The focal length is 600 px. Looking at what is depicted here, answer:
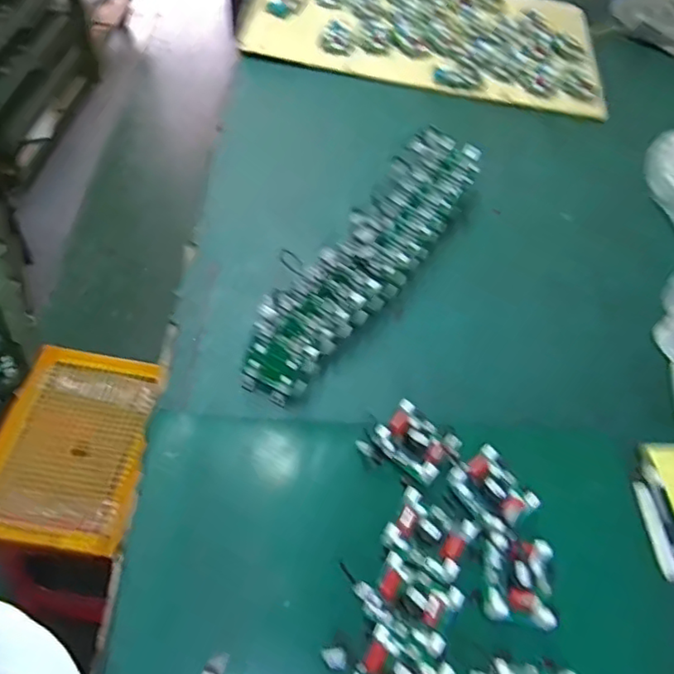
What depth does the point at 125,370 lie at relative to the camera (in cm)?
108.6

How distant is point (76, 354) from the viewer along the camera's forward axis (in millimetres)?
1081

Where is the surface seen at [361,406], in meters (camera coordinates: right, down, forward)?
(0.033, 0.093, 0.810)

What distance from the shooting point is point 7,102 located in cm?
172.8

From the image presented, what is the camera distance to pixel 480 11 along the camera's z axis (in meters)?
1.490

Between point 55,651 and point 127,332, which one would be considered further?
point 127,332

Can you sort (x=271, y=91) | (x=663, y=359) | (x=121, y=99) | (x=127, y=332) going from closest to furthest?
1. (x=663, y=359)
2. (x=271, y=91)
3. (x=127, y=332)
4. (x=121, y=99)

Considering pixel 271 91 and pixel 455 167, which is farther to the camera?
pixel 271 91

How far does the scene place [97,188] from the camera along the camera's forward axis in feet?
6.538

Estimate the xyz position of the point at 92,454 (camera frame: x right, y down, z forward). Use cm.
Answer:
(-41.0, 19.8, 101.0)

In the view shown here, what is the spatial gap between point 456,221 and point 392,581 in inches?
24.97

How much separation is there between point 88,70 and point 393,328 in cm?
186.0

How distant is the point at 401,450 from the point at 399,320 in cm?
21.8

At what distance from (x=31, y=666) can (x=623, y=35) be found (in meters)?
1.820

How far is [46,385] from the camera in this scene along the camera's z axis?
103.8 cm

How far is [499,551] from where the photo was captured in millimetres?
704

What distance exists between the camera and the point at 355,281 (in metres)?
0.855

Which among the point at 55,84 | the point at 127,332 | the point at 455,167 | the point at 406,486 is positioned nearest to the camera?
the point at 406,486

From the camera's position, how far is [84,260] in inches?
72.95

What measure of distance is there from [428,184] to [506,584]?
2.046 ft

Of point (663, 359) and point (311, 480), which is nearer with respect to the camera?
point (311, 480)

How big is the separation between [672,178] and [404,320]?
58.3cm

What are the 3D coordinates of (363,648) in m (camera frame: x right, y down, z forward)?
(0.028, 0.331, 0.640)
